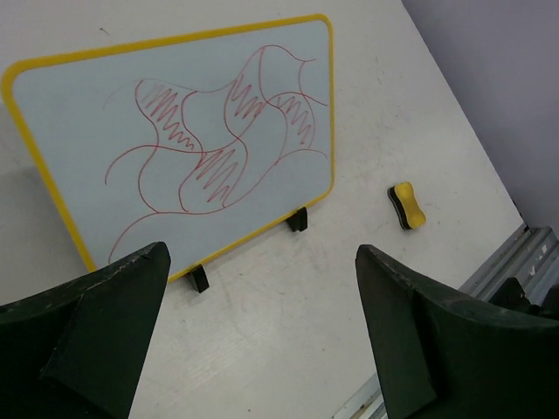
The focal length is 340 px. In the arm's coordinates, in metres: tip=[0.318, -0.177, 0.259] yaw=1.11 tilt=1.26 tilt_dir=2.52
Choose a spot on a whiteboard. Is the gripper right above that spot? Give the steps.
Whiteboard: at (189, 141)
Where the gripper would land: (164, 296)
Error right in the picture ≈ -0.011 m (measured parallel to the ground, though from here the point appears right of the landing spot)
Error up in the picture ≈ 0.121 m
Picture right, in the arm's axes = (cos(yaw), sin(yaw)) = (cos(1.11), sin(1.11)) = (0.445, 0.896)
Picture up, in the arm's axes = (-sin(yaw), cos(yaw)) = (-0.896, 0.445)
Move = error right × picture right + error up × picture up = -0.011 × (0.445, 0.896) + 0.121 × (-0.896, 0.445) = (-0.113, 0.044) m
Goal = tip + move = (0.318, -0.177) + (-0.113, 0.044) = (0.205, -0.133) m
Length of the move = √((-0.113)² + 0.044²) = 0.121 m
Lined up (within 0.02 m)? 0.121 ≥ 0.02, so no
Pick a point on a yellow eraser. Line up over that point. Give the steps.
Yellow eraser: at (412, 217)
Where the gripper would land: (164, 296)
Error right in the picture ≈ 0.349 m
Error up in the picture ≈ 0.130 m
Picture right, in the arm's axes = (cos(yaw), sin(yaw)) = (cos(1.11), sin(1.11)) = (0.445, 0.896)
Picture up, in the arm's axes = (-sin(yaw), cos(yaw)) = (-0.896, 0.445)
Move = error right × picture right + error up × picture up = 0.349 × (0.445, 0.896) + 0.130 × (-0.896, 0.445) = (0.039, 0.371) m
Goal = tip + move = (0.318, -0.177) + (0.039, 0.371) = (0.357, 0.194) m
Length of the move = √(0.039² + 0.371²) = 0.373 m
Lined up already (within 0.02 m)? 0.373 ≥ 0.02, so no
